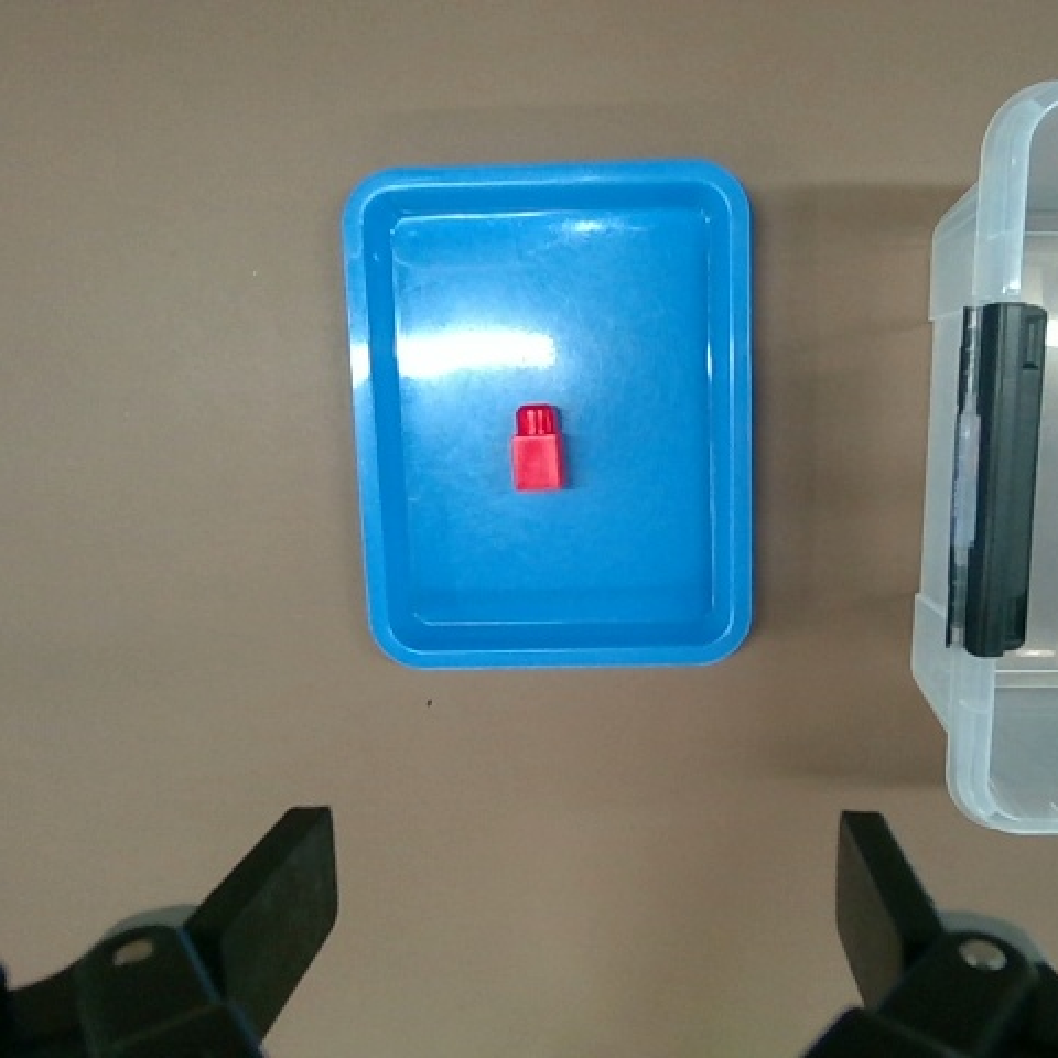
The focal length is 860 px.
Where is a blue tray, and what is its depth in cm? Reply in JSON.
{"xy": [576, 287], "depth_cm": 58.2}
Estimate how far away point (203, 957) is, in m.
0.11
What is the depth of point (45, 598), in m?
0.62
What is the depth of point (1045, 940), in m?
0.66
